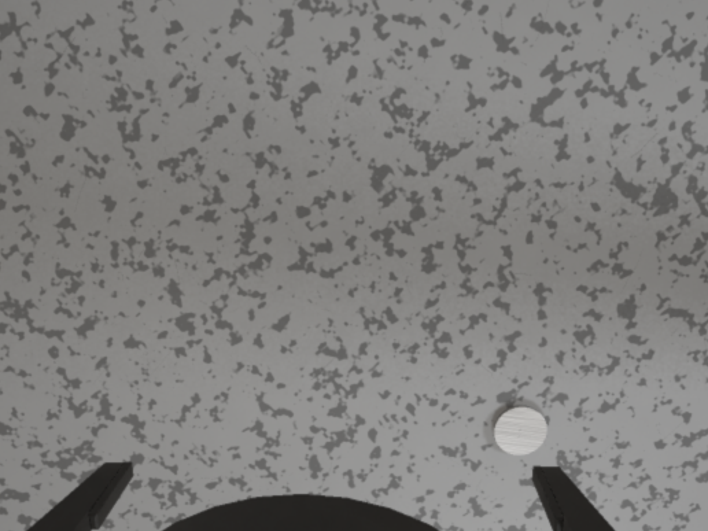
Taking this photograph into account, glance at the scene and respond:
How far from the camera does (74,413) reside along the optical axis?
28.6 cm

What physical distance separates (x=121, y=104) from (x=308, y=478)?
18.0cm

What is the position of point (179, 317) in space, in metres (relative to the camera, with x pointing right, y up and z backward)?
(-0.075, -0.023, -0.275)

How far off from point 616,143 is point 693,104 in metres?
0.033

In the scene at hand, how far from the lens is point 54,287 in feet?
0.896

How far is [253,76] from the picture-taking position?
251 millimetres

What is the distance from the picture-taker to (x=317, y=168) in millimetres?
259

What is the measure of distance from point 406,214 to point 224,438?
0.429 ft

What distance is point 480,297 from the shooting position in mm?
270

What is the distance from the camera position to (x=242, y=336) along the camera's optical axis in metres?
0.276

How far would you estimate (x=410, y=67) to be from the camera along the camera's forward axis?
9.80 inches

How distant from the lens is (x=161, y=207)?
0.264 meters

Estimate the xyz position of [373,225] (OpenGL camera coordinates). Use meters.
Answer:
(0.008, 0.017, -0.264)

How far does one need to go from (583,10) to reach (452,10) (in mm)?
51
